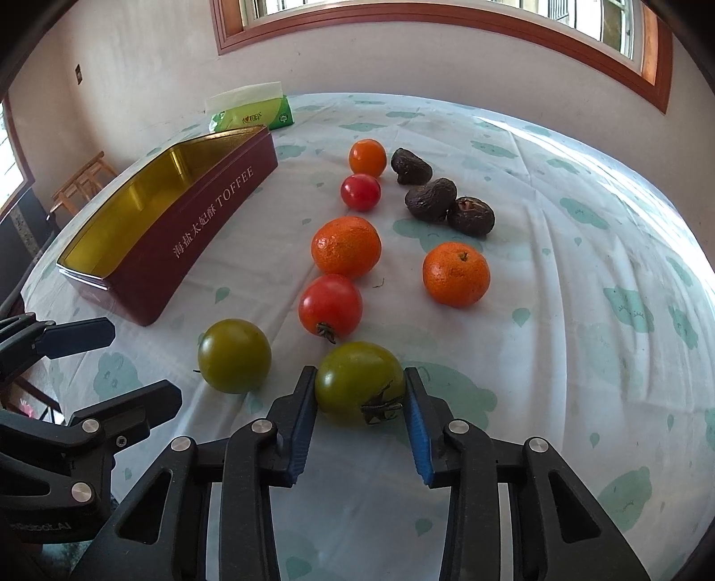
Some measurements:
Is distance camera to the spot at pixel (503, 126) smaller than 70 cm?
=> Yep.
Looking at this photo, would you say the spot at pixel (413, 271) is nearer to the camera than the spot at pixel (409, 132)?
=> Yep.
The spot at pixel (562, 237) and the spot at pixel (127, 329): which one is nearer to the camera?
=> spot at pixel (127, 329)
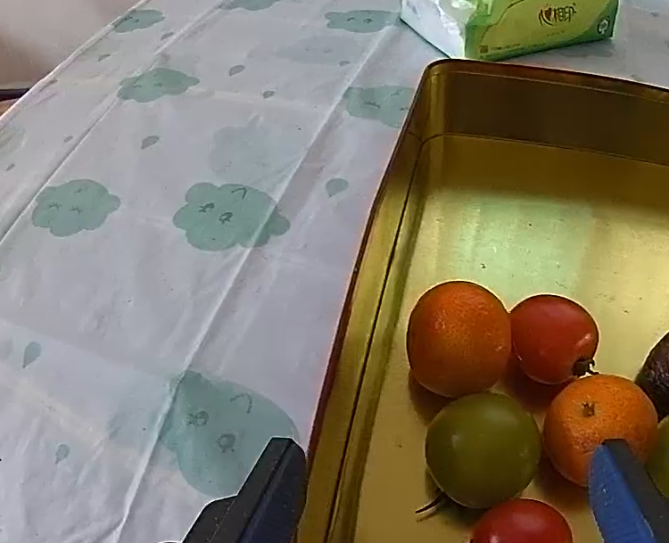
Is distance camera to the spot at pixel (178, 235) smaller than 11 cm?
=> Nope.
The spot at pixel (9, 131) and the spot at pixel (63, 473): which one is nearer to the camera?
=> spot at pixel (63, 473)
